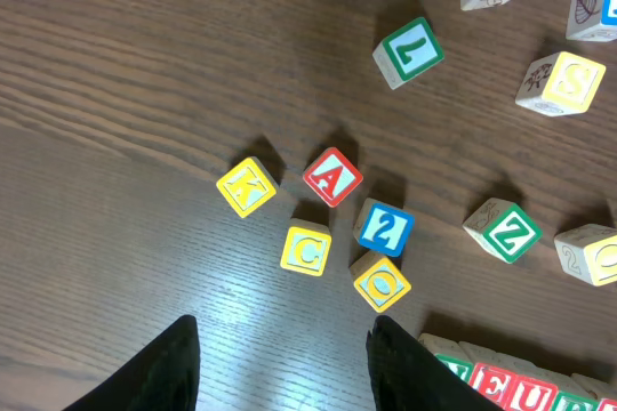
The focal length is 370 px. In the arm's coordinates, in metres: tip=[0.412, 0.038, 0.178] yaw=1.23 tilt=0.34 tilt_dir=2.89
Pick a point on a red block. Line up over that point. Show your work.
Red block: at (331, 176)
Going straight down, the gripper lands at: (285, 229)
Error right in the image ≈ 0.030 m
Error up in the image ≈ 0.036 m
Image right, in the arm's axes = (cos(yaw), sin(yaw)) = (cos(1.23), sin(1.23)) = (0.334, 0.942)
Image up, in the arm's axes = (-sin(yaw), cos(yaw)) = (-0.942, 0.334)
Move = error right × image right + error up × image up = 0.030 × (0.334, 0.942) + 0.036 × (-0.942, 0.334) = (-0.024, 0.040) m
Target = tip + move = (0.412, 0.038) + (-0.024, 0.040) = (0.388, 0.078) m
Length of the move = √((-0.024)² + 0.040²) = 0.047 m
Lined up before moving (within 0.02 m)? 0.047 ≥ 0.02, so no
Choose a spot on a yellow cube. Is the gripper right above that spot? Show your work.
Yellow cube: at (246, 186)
Going straight down, the gripper lands at: (285, 229)
Error right in the image ≈ -0.027 m
Error up in the image ≈ 0.028 m
Image right, in the arm's axes = (cos(yaw), sin(yaw)) = (cos(1.23), sin(1.23)) = (0.334, 0.942)
Image up, in the arm's axes = (-sin(yaw), cos(yaw)) = (-0.942, 0.334)
Move = error right × image right + error up × image up = -0.027 × (0.334, 0.942) + 0.028 × (-0.942, 0.334) = (-0.035, -0.016) m
Target = tip + move = (0.412, 0.038) + (-0.035, -0.016) = (0.377, 0.022) m
Length of the move = √((-0.035)² + (-0.016)²) = 0.038 m
Lined up (within 0.02 m)? 0.038 ≥ 0.02, so no
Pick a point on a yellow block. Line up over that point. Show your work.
Yellow block: at (611, 260)
Going straight down, the gripper lands at: (285, 229)
Error right in the image ≈ 0.215 m
Error up in the image ≈ -0.017 m
Image right, in the arm's axes = (cos(yaw), sin(yaw)) = (cos(1.23), sin(1.23)) = (0.334, 0.942)
Image up, in the arm's axes = (-sin(yaw), cos(yaw)) = (-0.942, 0.334)
Move = error right × image right + error up × image up = 0.215 × (0.334, 0.942) + (-0.017) × (-0.942, 0.334) = (0.088, 0.197) m
Target = tip + move = (0.412, 0.038) + (0.088, 0.197) = (0.500, 0.235) m
Length of the move = √(0.088² + 0.197²) = 0.216 m
Lined up before moving (within 0.02 m)? 0.216 ≥ 0.02, so no
